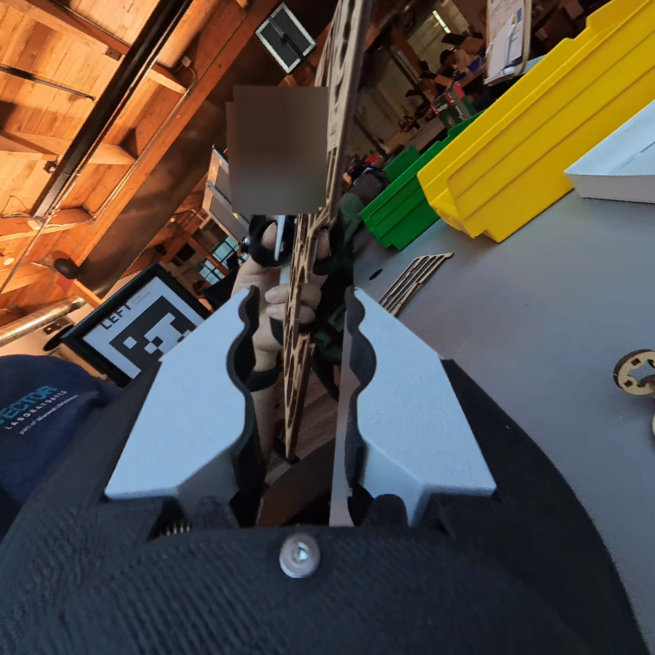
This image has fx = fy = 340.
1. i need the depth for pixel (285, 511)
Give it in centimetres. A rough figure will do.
Roughly 47 cm from the viewpoint.
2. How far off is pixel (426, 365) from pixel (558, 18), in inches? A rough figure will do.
About 210 in, straight-line.
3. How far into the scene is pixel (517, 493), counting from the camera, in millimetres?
That's 65 mm.
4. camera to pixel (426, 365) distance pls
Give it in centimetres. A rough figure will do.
Around 9 cm.
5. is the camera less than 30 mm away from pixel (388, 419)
No.
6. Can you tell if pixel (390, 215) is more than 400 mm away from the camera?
Yes.
